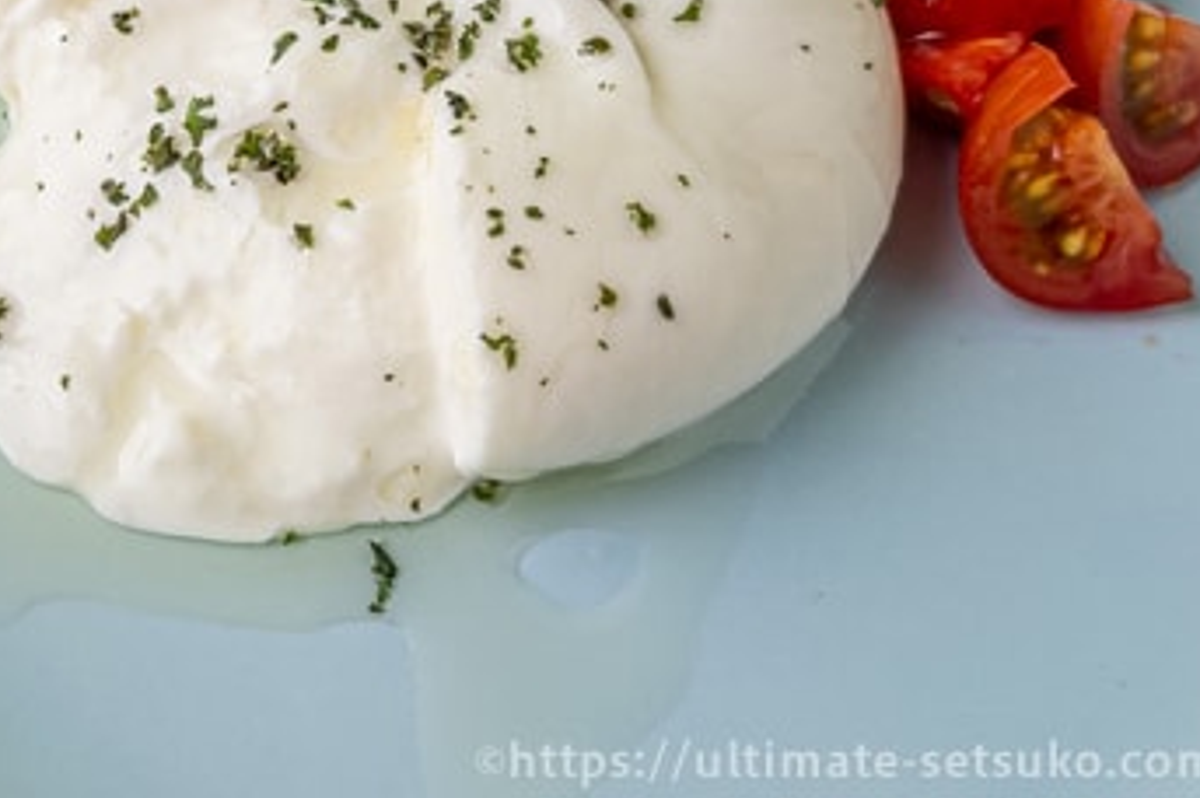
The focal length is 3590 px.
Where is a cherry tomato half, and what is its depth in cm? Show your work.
Location: (1058, 197)
Opposite edges: (991, 85), (1124, 306)
Span in the image = sqrt((1124 - 991)**2 + (306 - 85)**2) = 258 px
Real span ~ 2.6 cm
Distance from the camera = focal length * real span / span in the image = 3590 * 2.6 / 258 = 36.2 cm
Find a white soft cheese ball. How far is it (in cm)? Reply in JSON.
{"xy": [404, 162], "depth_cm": 35.6}
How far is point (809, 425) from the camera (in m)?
0.35
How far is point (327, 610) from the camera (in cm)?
33.8
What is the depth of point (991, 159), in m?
0.36
